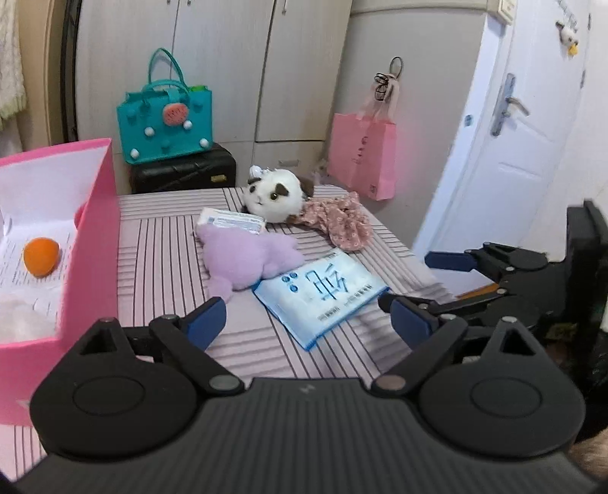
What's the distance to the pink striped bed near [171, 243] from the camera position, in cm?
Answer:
31.0
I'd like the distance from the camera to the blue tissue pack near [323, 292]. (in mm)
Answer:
273
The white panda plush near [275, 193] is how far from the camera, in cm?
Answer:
33.6
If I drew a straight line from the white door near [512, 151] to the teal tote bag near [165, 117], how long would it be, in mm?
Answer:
1176
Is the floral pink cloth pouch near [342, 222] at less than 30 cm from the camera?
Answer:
no
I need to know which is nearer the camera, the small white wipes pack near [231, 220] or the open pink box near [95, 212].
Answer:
open pink box
